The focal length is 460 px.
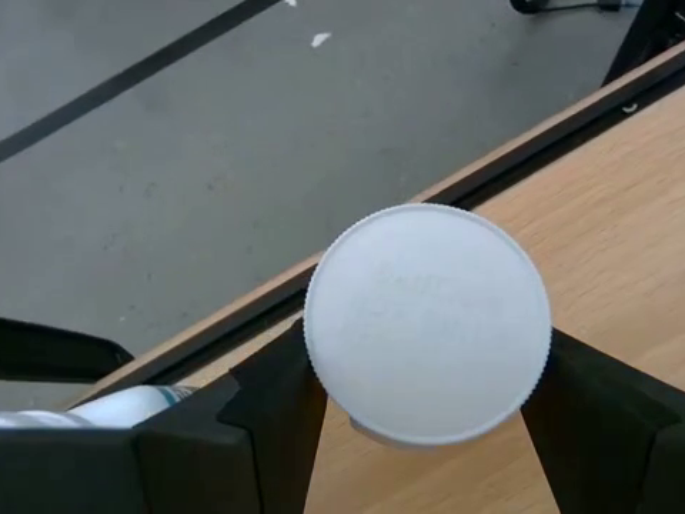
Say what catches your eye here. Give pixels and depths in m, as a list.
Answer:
- white-capped bottle (428, 321): 0.080 m

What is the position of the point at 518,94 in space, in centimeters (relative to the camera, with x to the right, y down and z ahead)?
(44.8, -41.1, 114.3)

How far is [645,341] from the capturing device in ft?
0.43

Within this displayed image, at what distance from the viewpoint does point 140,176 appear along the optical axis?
4.321 feet

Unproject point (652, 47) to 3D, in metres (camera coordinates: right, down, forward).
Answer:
(0.483, -0.326, 0.682)

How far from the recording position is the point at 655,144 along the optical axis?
0.15 metres

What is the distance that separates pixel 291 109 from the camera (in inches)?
50.37

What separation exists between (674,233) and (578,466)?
0.10m

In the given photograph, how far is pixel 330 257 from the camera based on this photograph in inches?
3.43

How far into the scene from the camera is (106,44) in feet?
4.89

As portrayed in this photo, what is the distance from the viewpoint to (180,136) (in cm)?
132.9

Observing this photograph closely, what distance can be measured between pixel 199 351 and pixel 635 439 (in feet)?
0.54

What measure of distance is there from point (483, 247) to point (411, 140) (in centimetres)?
114.0

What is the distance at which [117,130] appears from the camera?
138.1 cm

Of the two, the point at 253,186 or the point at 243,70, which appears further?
the point at 243,70

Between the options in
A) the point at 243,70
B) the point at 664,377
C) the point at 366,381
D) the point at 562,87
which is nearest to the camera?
the point at 366,381

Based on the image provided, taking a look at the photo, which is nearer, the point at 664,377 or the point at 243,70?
the point at 664,377
